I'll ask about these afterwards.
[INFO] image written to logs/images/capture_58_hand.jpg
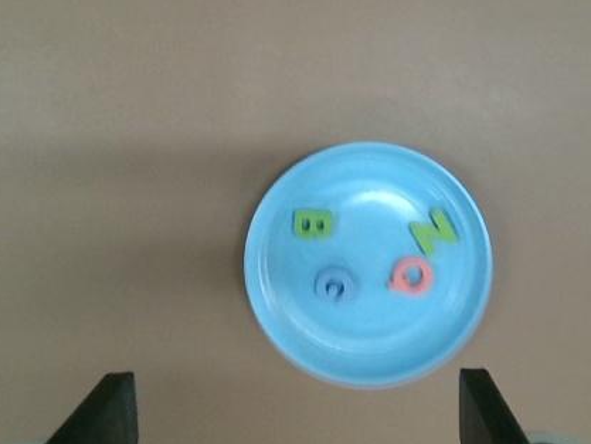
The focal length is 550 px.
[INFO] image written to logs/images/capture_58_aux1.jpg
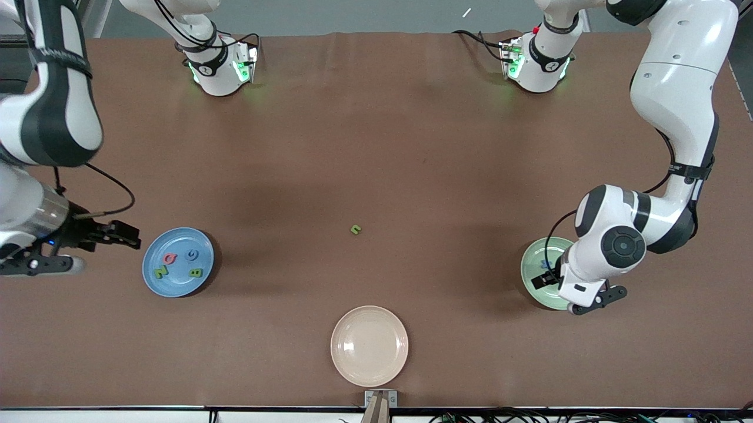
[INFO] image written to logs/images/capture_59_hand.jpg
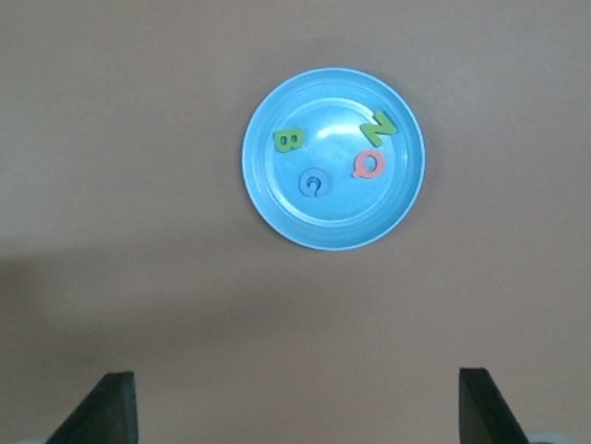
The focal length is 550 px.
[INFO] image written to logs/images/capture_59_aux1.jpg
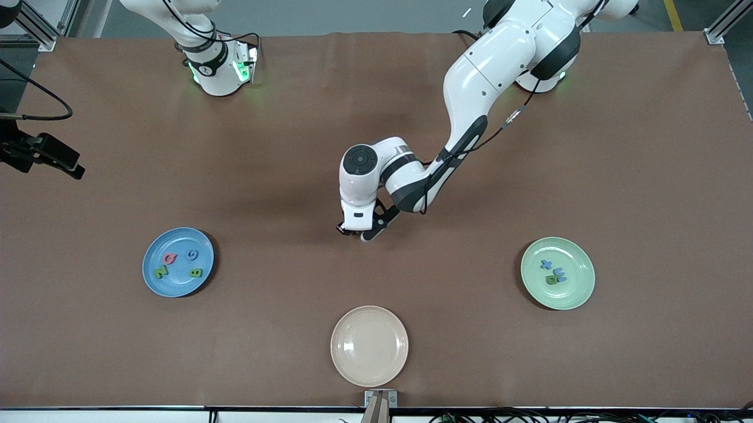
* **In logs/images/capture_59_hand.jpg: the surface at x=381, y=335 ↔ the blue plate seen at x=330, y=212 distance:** 15.4 cm
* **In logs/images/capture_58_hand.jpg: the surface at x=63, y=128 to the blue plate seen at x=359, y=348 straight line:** 30.9 cm
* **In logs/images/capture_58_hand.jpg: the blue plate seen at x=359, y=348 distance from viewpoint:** 46.6 cm
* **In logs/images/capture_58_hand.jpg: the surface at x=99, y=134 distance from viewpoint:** 46.6 cm
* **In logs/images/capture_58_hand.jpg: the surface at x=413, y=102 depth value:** 44.0 cm
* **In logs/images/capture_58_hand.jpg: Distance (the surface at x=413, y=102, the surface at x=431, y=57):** 4.0 cm
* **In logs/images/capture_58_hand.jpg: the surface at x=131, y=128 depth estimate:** 46.3 cm
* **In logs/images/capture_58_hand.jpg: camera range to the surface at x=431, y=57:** 43.3 cm
